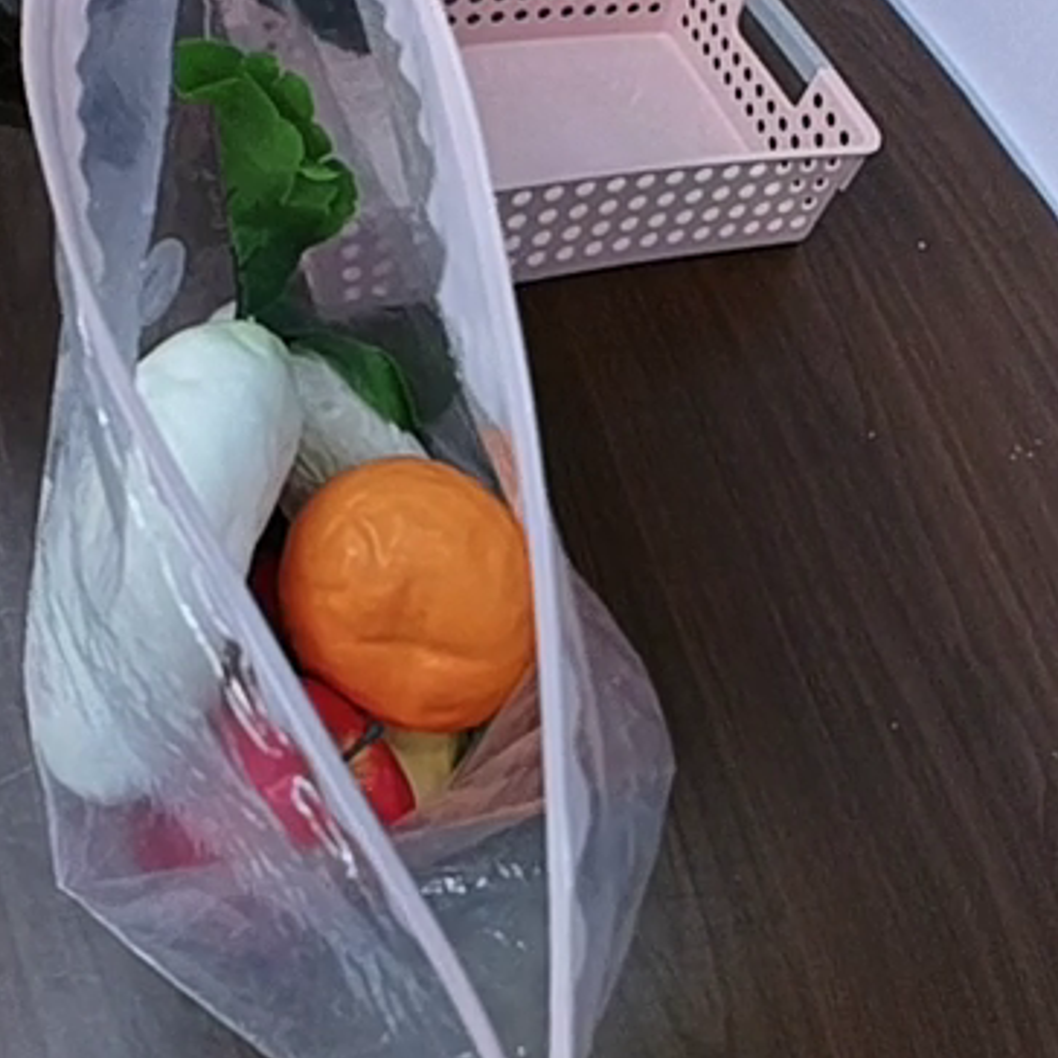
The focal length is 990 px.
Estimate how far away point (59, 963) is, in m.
0.330
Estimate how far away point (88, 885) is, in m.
0.334
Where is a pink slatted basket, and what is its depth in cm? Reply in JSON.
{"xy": [655, 132], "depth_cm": 50.7}
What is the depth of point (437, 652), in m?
0.262
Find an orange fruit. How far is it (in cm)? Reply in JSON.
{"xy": [402, 574], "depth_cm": 25.6}
